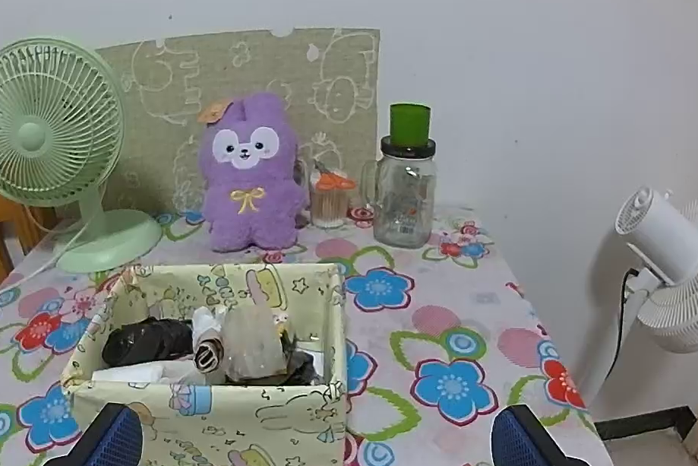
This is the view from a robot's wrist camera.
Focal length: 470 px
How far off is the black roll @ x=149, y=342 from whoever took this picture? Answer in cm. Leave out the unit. 32.7
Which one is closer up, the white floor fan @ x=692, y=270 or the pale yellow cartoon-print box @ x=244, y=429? pale yellow cartoon-print box
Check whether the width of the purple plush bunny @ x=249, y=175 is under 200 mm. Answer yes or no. yes
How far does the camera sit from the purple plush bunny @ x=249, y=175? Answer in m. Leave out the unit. 0.599
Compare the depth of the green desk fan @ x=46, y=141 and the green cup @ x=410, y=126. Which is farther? green cup
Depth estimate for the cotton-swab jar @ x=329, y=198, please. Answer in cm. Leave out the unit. 65.5
